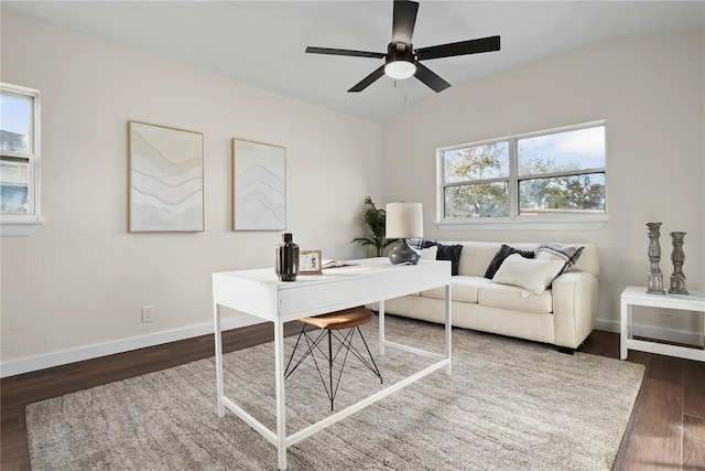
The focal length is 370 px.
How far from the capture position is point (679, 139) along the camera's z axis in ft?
10.6

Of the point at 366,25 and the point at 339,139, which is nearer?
the point at 366,25

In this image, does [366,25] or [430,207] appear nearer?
[366,25]

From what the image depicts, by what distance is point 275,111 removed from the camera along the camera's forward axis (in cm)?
418

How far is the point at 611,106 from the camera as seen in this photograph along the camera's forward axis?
357cm

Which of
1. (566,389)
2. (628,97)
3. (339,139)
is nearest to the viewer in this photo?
(566,389)

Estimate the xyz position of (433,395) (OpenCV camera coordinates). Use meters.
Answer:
(0.49, 0.97, 2.24)

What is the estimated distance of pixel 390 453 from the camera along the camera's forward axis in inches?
65.4

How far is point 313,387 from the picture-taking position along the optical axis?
236 centimetres

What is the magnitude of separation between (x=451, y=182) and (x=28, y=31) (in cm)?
436

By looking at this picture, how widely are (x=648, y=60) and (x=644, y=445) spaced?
11.0 ft

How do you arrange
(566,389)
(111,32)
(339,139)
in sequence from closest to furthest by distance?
1. (566,389)
2. (111,32)
3. (339,139)

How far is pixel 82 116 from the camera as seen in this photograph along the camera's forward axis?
2.87 metres

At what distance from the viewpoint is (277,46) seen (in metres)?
3.43

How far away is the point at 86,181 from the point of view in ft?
9.50

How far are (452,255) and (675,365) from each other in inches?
80.8

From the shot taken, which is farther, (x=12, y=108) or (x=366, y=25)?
(x=366, y=25)

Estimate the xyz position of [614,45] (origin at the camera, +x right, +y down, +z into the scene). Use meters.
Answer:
(2.51, -1.82, 3.53)

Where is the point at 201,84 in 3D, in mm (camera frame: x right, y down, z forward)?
(-1465, -1460, 3555)

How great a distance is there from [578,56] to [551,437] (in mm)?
3663

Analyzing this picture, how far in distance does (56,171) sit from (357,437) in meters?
2.84

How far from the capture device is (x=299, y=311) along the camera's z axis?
1.58 meters

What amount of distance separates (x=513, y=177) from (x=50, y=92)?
4476mm
